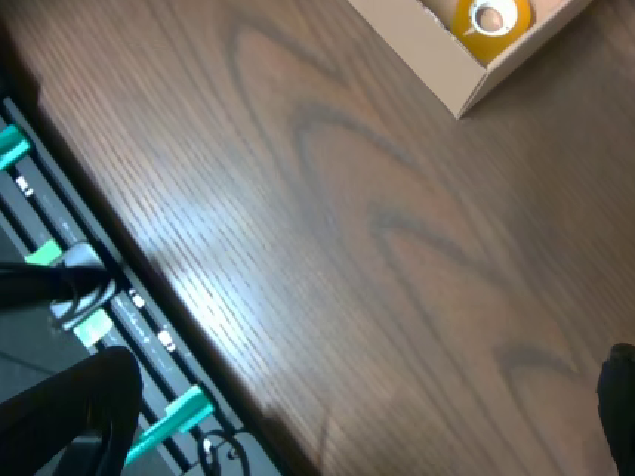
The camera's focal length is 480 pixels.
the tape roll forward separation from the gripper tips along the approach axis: 31.8 cm
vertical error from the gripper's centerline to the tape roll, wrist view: 5.9 cm up
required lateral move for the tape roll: Right
